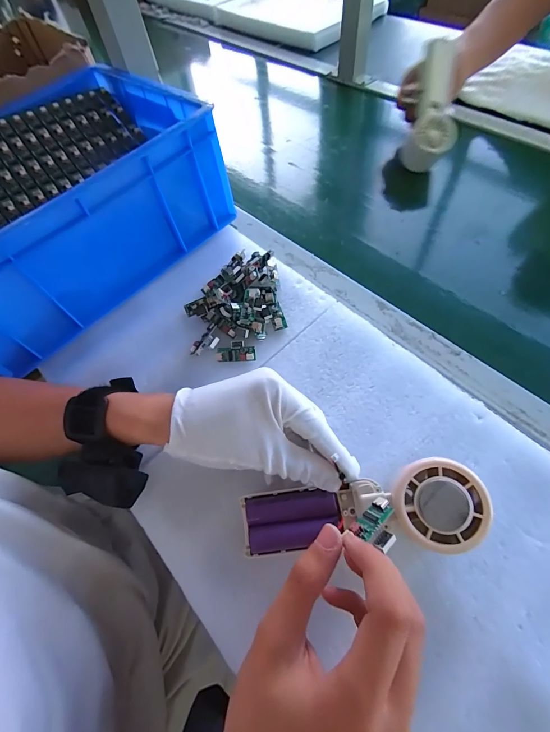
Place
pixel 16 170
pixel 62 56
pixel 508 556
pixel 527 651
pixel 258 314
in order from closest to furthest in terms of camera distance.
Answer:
pixel 527 651 < pixel 508 556 < pixel 258 314 < pixel 16 170 < pixel 62 56

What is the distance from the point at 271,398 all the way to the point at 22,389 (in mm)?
211

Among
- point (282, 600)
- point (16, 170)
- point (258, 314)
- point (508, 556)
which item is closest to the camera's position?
point (282, 600)

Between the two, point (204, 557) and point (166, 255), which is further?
point (166, 255)

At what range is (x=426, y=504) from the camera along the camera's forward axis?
0.21m

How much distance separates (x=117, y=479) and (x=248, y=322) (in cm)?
17.9

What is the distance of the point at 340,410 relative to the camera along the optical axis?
0.30 meters

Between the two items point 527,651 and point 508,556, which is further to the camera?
point 508,556

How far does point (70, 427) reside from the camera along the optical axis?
0.820ft

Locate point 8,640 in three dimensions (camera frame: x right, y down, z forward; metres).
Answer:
(-0.148, 0.153, 0.188)

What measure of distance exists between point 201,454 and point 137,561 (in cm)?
21.8

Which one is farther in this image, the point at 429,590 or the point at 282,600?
the point at 429,590

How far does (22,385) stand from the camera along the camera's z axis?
0.927 ft

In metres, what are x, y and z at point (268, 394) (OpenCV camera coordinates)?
(-0.004, 0.019, 0.230)

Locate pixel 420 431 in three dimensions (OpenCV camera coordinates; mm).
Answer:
(124, 56, 287)

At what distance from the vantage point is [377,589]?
0.524ft

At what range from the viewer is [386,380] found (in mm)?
311

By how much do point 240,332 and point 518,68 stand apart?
75.7 cm

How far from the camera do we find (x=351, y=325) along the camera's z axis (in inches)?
13.38

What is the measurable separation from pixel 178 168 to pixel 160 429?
27.6 cm

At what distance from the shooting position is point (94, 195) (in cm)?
29.9

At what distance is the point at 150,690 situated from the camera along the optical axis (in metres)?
0.29

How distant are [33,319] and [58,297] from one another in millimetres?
32
